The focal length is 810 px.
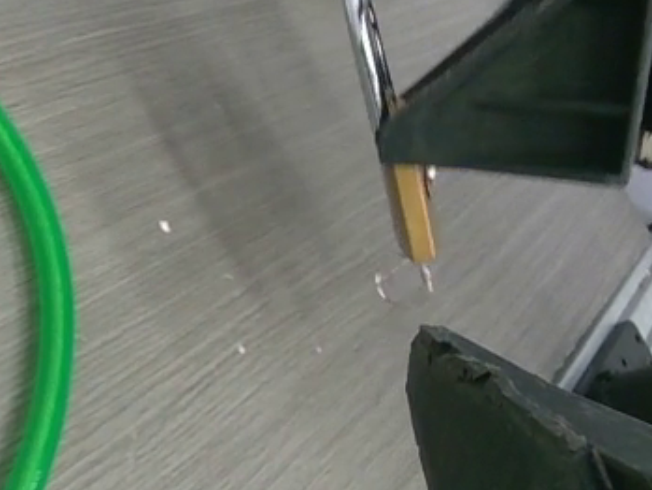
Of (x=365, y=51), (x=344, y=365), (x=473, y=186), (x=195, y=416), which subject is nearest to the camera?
(x=365, y=51)

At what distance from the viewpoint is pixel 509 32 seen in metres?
0.276

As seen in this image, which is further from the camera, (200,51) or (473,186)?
(473,186)

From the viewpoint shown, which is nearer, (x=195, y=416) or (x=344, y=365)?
(x=195, y=416)

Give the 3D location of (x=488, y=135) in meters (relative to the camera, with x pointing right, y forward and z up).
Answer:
(0.053, 0.286, 0.037)

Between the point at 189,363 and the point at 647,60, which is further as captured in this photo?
the point at 189,363

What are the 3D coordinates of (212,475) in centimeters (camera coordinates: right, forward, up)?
(-4.5, 31.4, -9.0)

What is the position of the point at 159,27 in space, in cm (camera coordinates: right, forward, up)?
(-8.1, 38.4, 10.6)

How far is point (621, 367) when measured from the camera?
593 millimetres

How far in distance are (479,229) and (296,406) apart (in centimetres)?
22.6

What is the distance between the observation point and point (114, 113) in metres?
0.343

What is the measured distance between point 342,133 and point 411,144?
18.1 cm

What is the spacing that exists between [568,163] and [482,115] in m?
0.032

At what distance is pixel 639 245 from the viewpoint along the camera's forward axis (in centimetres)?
73.6

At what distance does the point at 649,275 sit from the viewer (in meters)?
0.727

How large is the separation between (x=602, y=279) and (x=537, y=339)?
0.446 ft

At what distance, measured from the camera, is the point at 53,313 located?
27.2 centimetres

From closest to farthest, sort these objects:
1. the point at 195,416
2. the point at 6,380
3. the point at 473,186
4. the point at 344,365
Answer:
1. the point at 6,380
2. the point at 195,416
3. the point at 344,365
4. the point at 473,186

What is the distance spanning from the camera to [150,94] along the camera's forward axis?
0.363 metres

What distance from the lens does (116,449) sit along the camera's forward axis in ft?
0.936

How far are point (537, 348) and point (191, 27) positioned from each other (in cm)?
30.0

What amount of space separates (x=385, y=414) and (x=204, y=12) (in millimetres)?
223

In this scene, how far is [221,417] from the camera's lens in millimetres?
328
